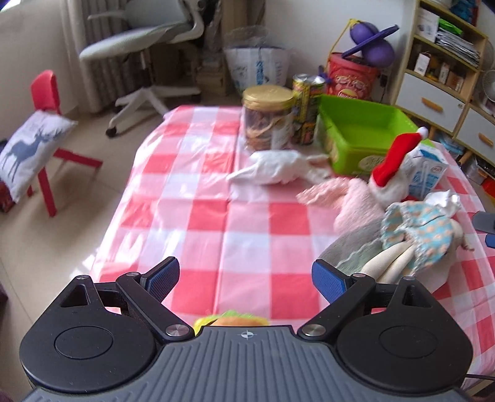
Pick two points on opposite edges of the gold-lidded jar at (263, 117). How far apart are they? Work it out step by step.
True span ≈ 8.0 cm
Endpoints: (243, 118), (294, 116)
Apparent span = √((294 − 243)² + (118 − 116)²) = 51 px
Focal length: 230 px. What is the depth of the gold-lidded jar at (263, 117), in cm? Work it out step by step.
Distance = focal length × true span / apparent span = 230 × 8.0 / 51 = 36.1 cm
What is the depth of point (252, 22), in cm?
109.0
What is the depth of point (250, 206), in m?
0.319
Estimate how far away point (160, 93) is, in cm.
106.3
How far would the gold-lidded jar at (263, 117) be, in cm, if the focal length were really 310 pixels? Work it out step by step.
Distance = focal length × true span / apparent span = 310 × 8.0 / 51 = 48.6 cm
